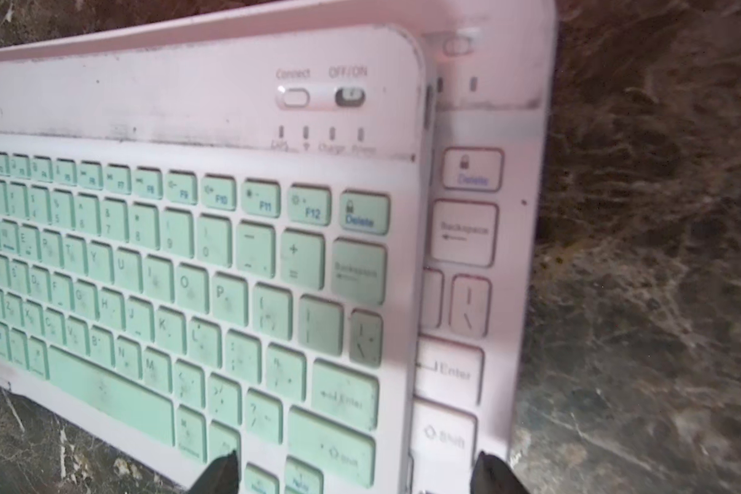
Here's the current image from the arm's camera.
> Robot, is the top keypad at x=177, y=270 under 4 cm from your finger tips?
No.
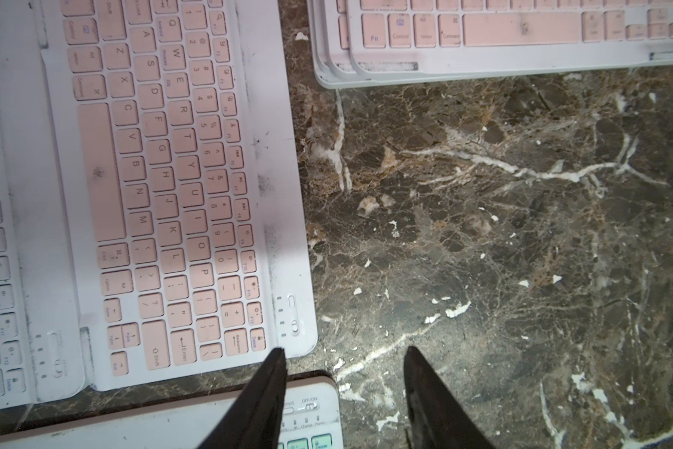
> Robot, is the loose keypad at x=175, y=186 under 36 cm from your finger tips?
Yes.
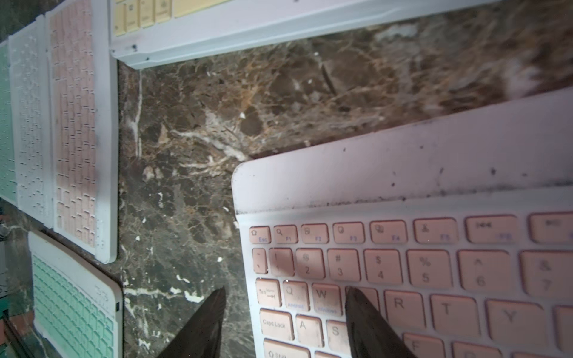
> Robot, is the skewed pink keypad at x=402, y=263 under 3 cm from your finger tips?
No.
